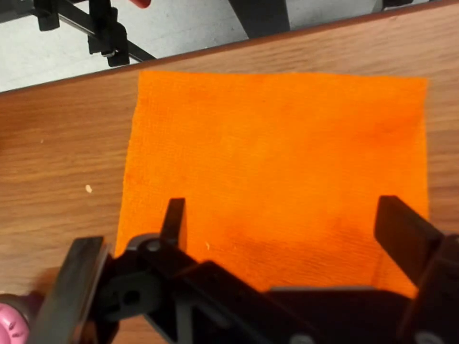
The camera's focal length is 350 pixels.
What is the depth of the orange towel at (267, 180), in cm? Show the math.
True size ≈ 17.8 cm
Endpoints: (125, 175), (426, 186)
Size in the image = √((426 − 125)² + (186 − 175)²) = 301 px
Depth = focal length × true size ÷ size in the image = 350 × 17.8 ÷ 301 = 20.7 cm
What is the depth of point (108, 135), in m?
0.23
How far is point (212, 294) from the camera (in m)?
0.09
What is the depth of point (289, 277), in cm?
21.1
